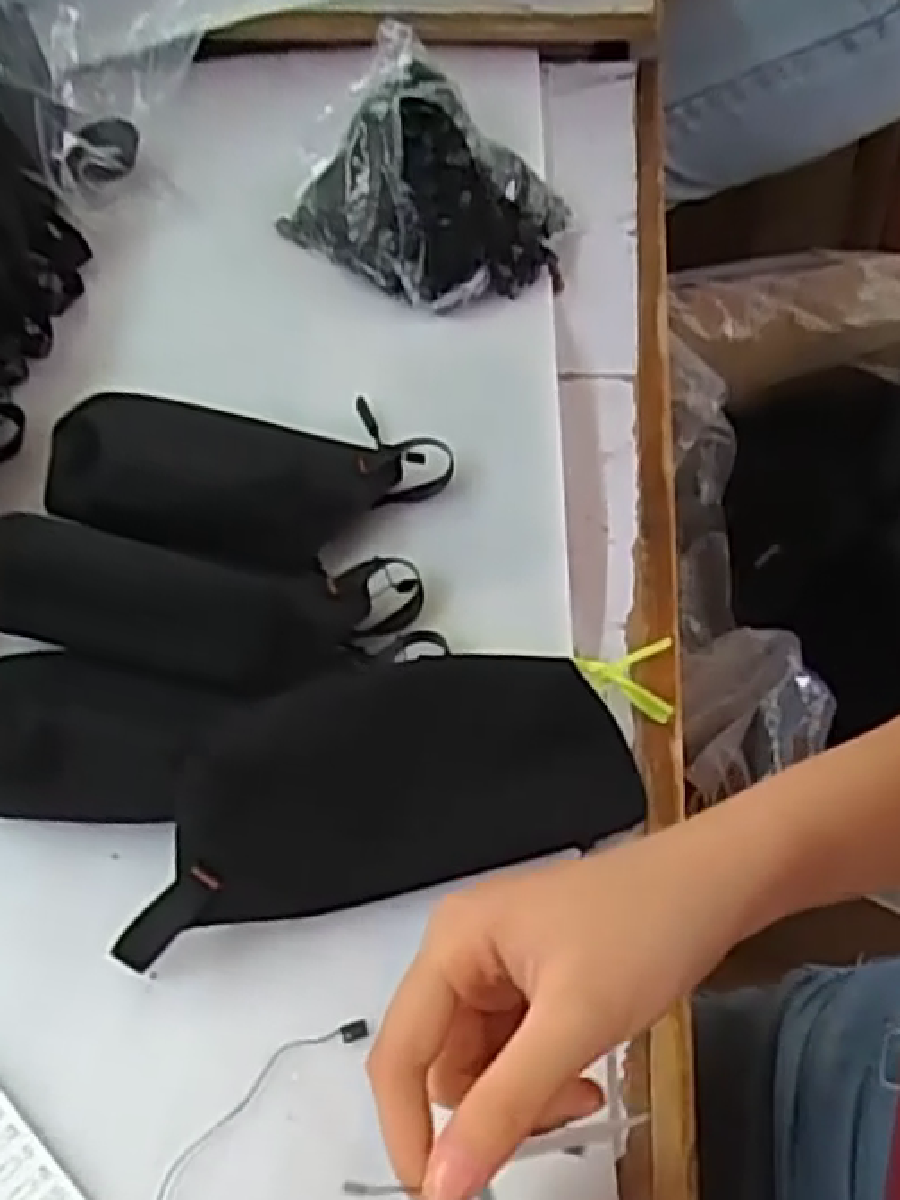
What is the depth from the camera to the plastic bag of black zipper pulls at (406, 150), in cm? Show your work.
Edge pixels: (318, 158), (557, 287)
Real size across the line of sight ≈ 16.3 cm
Size in pixels = sqrt((557 - 318)^2 + (287 - 158)^2) = 272 px
Focal length ≈ 1090 px
Distance from the camera = focal length * real size / size in pixels = 1090 * 16.3 / 272 = 65.3 cm
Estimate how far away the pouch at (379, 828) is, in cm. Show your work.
Edge pixels: (110, 949), (644, 801)
Real size across the line of sight ≈ 23.0 cm
Size in pixels = sqrt((644 - 110)^2 + (949 - 801)^2) = 554 px
Distance from the camera = focal length * real size / size in pixels = 1090 * 23.0 / 554 = 45.3 cm
